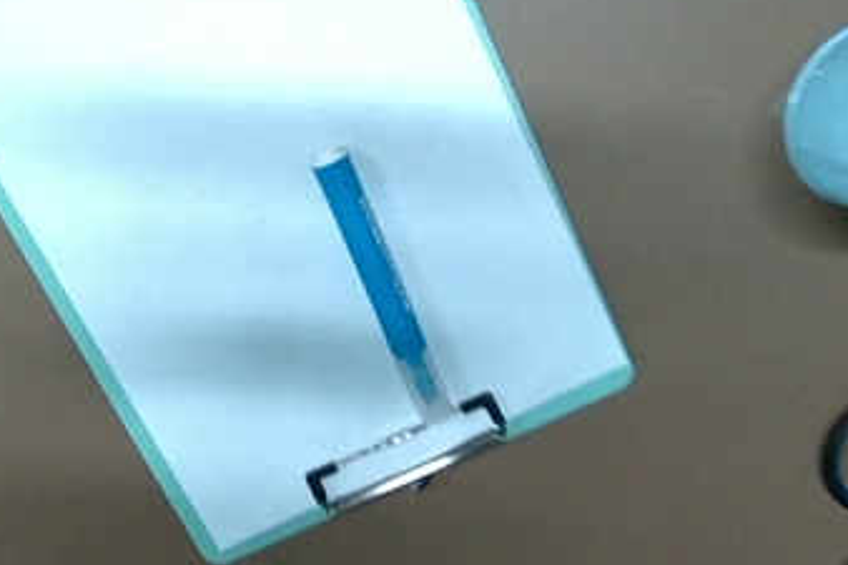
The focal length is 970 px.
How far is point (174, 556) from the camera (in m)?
0.47
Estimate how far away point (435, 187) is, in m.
0.42
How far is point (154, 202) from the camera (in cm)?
42.5
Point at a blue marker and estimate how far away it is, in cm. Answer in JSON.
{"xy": [332, 164], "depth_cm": 40.5}
